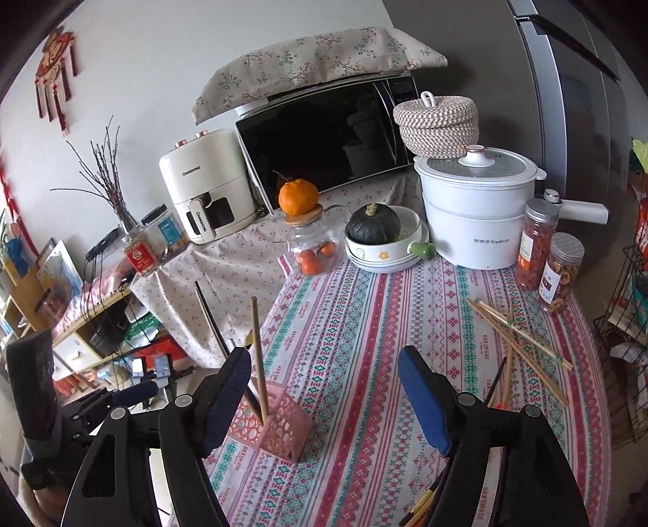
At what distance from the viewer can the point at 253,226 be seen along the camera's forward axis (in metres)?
0.654

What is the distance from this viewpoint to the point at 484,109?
442 millimetres

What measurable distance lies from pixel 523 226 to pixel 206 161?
0.694 metres

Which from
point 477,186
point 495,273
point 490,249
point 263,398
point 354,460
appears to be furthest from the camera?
point 495,273

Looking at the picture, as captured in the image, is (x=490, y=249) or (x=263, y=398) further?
(x=490, y=249)

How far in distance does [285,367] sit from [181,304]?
0.500m

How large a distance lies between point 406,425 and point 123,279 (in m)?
0.950

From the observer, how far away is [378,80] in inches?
16.83

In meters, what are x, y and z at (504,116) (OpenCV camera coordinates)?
(0.445, -0.419, 0.392)

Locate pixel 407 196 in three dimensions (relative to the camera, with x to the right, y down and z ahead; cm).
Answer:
(23.4, -25.6, 65.7)

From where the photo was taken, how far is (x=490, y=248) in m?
0.344

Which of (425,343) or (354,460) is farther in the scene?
(425,343)

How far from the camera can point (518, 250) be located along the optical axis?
1.093 ft

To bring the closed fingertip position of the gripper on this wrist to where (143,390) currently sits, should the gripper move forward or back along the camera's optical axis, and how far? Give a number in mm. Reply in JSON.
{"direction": "forward", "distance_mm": 52}

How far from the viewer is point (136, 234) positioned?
591mm

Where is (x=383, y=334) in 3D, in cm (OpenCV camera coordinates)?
(8.9, 7.5, 37.3)

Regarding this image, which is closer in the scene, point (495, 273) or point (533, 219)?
point (533, 219)

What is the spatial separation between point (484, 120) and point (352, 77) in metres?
0.378

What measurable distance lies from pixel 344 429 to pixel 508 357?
240 millimetres

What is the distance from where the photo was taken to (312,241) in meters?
0.518

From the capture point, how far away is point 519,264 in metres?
0.322

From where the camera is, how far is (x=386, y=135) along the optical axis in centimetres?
52.3

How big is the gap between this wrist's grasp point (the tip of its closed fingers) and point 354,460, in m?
0.206

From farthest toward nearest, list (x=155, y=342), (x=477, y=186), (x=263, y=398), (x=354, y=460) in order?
(x=155, y=342) → (x=477, y=186) → (x=354, y=460) → (x=263, y=398)

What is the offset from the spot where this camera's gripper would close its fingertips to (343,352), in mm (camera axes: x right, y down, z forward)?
(25, 66, 240)

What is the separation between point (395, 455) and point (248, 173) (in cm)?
71.8

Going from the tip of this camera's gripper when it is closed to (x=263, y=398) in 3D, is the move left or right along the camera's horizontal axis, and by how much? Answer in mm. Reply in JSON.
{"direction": "left", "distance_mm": 58}
